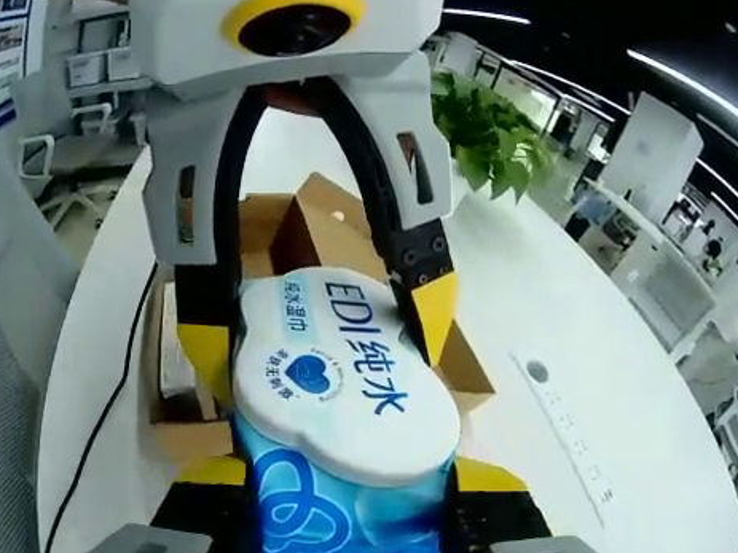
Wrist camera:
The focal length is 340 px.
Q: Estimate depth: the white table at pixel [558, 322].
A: 53.8 centimeters.
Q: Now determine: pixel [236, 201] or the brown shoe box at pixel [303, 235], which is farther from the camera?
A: The brown shoe box at pixel [303, 235].
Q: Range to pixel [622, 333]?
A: 60.1 centimeters.
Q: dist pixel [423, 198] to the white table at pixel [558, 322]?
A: 54.2 centimeters.
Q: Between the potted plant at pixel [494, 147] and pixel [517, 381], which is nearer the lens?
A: Pixel [517, 381].
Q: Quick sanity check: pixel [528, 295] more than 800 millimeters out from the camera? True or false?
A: False.
